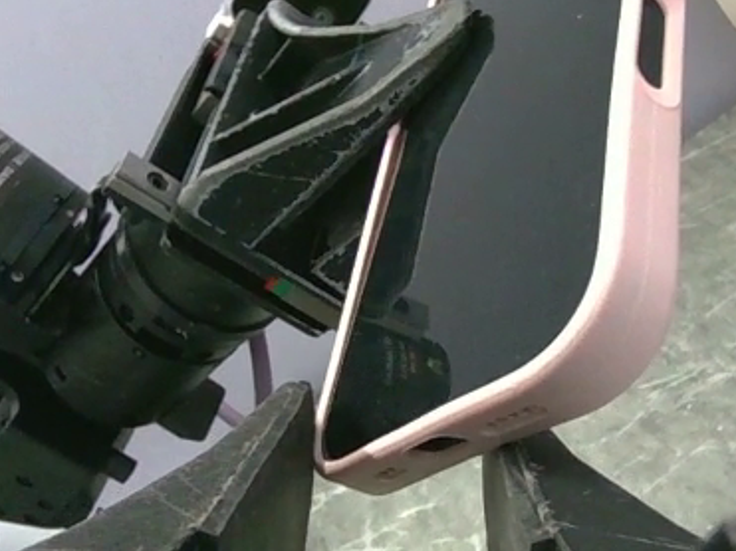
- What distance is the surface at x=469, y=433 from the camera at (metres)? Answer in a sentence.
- Its depth is about 0.111 meters.
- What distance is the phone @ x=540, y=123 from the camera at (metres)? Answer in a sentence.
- Its depth is about 0.130 meters.
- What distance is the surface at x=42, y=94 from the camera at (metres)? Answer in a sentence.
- Its depth is about 0.648 meters.
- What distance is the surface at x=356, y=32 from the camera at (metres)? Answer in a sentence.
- Its depth is about 0.219 meters.
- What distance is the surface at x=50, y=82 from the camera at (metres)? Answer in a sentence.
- Its depth is about 0.644 meters.
